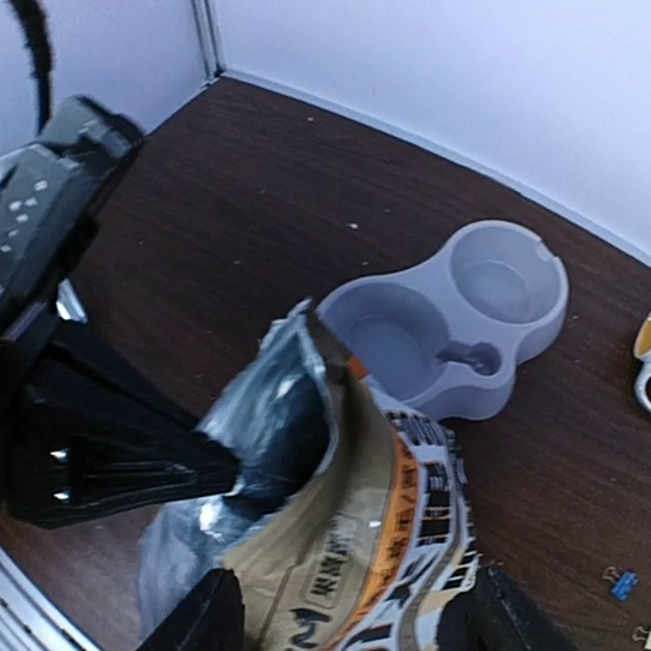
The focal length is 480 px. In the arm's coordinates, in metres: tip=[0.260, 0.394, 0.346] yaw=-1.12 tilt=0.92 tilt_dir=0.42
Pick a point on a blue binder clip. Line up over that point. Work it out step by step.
Blue binder clip: pixel (624, 582)
Going straight down, the gripper lands at: (349, 586)
Offset right in the image: about 0.269 m
Offset up in the image: about -0.031 m
Image right, in the arm's axes = (cos(yaw), sin(yaw)) = (cos(-1.12), sin(-1.12)) = (0.436, -0.900)
Image up, in the arm's axes = (-sin(yaw), cos(yaw)) = (0.900, 0.436)
Move = offset right * image right + offset up * image up = 0.269 * (0.436, -0.900) + (-0.031) * (0.900, 0.436) = (0.089, -0.256) m
New position = tip + move = (0.260, 0.394) + (0.089, -0.256) = (0.349, 0.138) m
Distance to move = sqrt(0.089^2 + (-0.256)^2) = 0.271 m
Lined up to begin with (within 0.02 m)? 0.271 >= 0.02, so no
